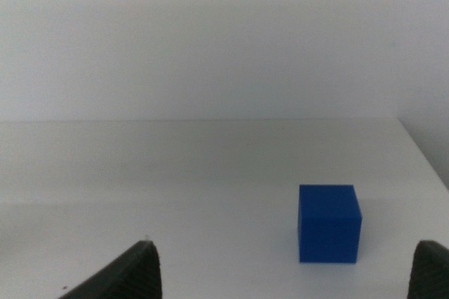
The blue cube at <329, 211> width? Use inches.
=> It measures about 2.0 in.
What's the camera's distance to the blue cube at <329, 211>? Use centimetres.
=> The blue cube at <329, 211> sits about 34.1 cm away.
